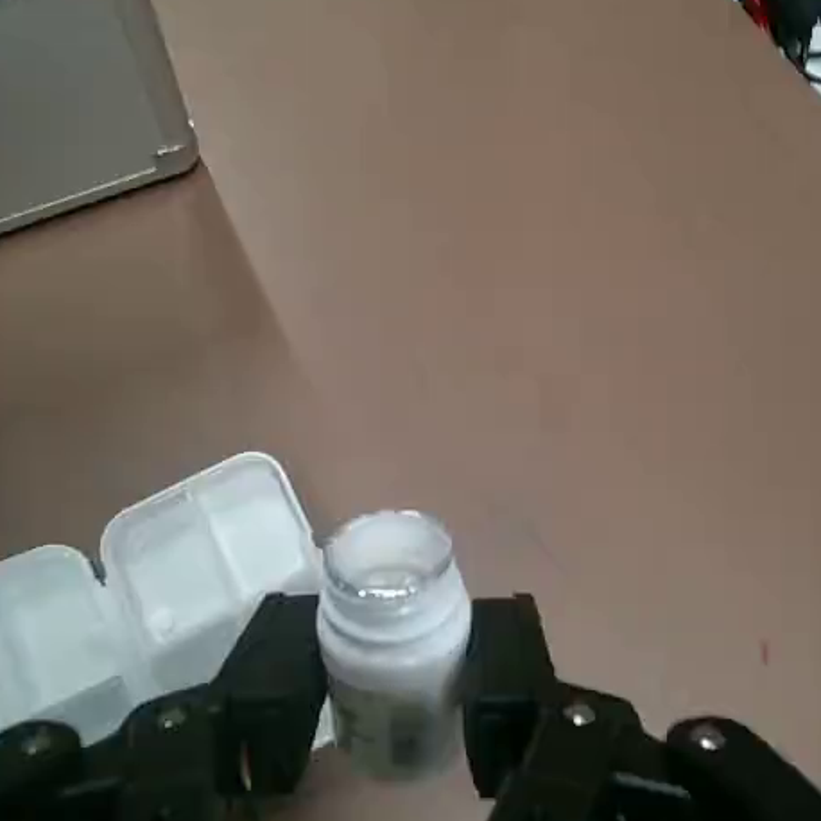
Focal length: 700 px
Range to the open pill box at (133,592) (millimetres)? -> roughly 257 mm
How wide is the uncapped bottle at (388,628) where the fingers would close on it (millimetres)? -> roughly 26 mm
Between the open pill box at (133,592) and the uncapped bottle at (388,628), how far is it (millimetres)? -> roughly 180 mm
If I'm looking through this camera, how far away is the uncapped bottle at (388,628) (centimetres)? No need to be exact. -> roughly 11 cm
